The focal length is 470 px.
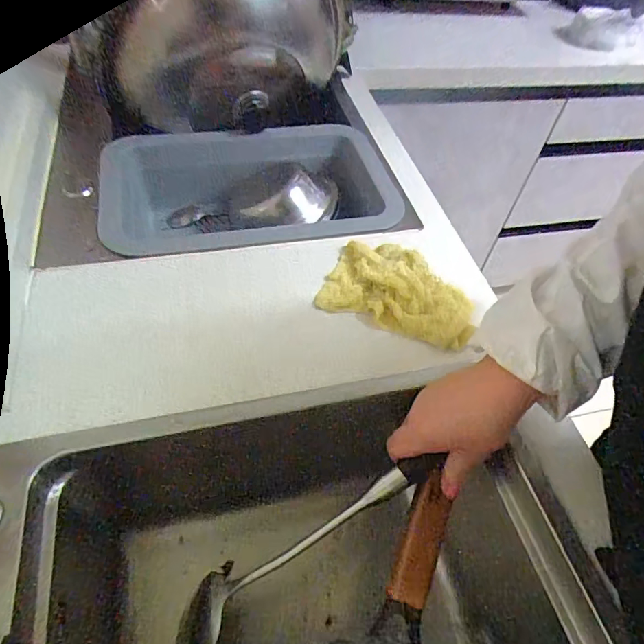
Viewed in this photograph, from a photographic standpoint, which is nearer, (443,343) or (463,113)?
(443,343)

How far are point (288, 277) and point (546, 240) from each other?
1.126m

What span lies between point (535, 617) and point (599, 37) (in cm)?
113.6

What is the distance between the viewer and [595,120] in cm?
107.6

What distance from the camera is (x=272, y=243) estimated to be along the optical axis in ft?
1.786

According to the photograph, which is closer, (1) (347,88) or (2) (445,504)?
(2) (445,504)

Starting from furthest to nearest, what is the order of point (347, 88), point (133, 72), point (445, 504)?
point (347, 88), point (133, 72), point (445, 504)

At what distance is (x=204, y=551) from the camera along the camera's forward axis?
514 millimetres

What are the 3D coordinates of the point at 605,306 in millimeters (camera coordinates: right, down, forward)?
(194, -11, 321)

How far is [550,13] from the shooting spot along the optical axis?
1095 millimetres

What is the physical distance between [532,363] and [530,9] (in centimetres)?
107.8

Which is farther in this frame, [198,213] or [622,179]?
[622,179]

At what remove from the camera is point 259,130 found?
70.0 cm

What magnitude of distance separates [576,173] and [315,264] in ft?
3.321

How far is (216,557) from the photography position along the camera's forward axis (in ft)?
1.697

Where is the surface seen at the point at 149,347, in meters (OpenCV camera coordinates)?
(-0.163, 0.024, 0.442)

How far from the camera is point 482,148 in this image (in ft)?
3.548

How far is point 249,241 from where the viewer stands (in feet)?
1.775

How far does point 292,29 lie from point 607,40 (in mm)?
794

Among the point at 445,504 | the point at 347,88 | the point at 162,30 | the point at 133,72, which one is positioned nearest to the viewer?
the point at 445,504

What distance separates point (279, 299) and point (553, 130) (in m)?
0.916

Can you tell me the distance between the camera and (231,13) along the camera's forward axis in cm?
61.4

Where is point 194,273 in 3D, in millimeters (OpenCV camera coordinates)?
(-137, -52, 505)
